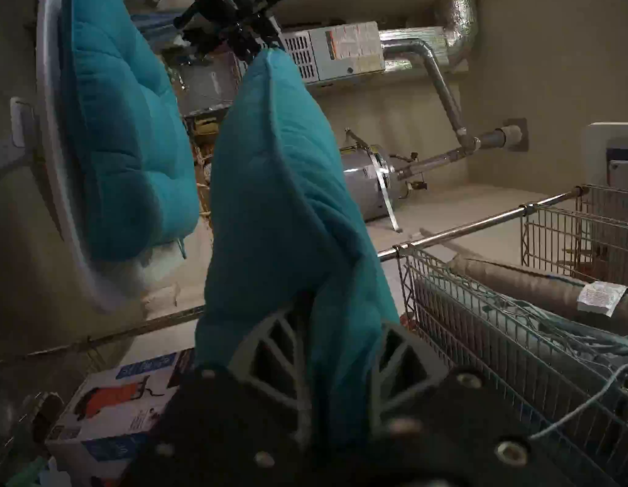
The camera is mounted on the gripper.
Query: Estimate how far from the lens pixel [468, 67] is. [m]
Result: approximately 2.54 metres
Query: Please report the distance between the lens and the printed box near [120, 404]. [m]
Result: approximately 0.44 metres
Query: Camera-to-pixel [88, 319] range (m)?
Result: approximately 1.40 metres
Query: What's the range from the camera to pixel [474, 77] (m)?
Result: approximately 2.52 metres
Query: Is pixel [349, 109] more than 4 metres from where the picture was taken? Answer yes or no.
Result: no
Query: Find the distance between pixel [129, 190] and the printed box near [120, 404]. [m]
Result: approximately 0.34 metres
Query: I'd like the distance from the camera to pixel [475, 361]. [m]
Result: approximately 0.50 metres
